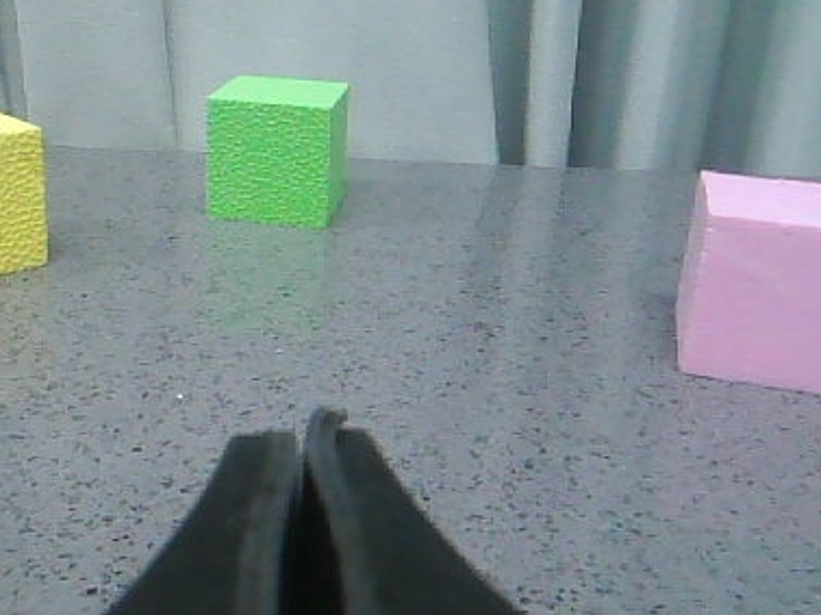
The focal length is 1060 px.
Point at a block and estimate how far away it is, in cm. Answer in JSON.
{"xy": [796, 268], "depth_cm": 35.5}
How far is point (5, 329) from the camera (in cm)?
39.2
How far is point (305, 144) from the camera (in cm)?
50.2
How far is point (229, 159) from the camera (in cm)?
51.2
